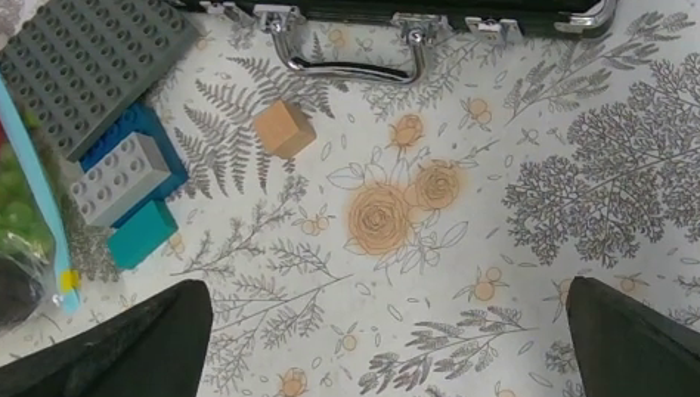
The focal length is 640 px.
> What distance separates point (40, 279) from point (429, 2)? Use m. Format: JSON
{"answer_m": 0.324}
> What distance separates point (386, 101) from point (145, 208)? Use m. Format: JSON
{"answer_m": 0.184}
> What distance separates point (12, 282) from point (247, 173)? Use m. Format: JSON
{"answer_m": 0.174}
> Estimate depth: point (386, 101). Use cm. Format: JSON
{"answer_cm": 39.7}
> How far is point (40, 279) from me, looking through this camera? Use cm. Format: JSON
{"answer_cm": 45.7}
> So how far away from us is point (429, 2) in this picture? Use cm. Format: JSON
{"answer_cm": 35.2}
